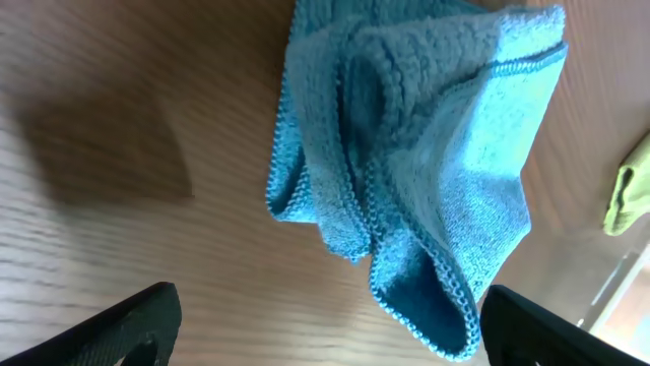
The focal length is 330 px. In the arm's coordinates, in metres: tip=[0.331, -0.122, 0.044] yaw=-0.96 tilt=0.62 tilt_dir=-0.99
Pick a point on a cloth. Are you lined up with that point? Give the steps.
Cloth: pixel (420, 77)
Going straight down, the gripper lands at: (247, 215)
Error right in the image: about 0.030 m
Error up in the image: about 0.059 m
Image right, in the arm's axes = (cos(yaw), sin(yaw)) = (cos(-0.96), sin(-0.96)) = (0.574, -0.819)
Image up, in the arm's axes = (-sin(yaw), cos(yaw)) = (0.819, 0.574)
Move = error right * image right + error up * image up = 0.030 * (0.574, -0.819) + 0.059 * (0.819, 0.574) = (0.066, 0.009) m
New position = tip + move = (0.331, -0.122) + (0.066, 0.009) = (0.397, -0.113) m
Length of the move = sqrt(0.066^2 + 0.009^2) = 0.067 m
Lined up (within 0.02 m)? 0.067 >= 0.02, so no
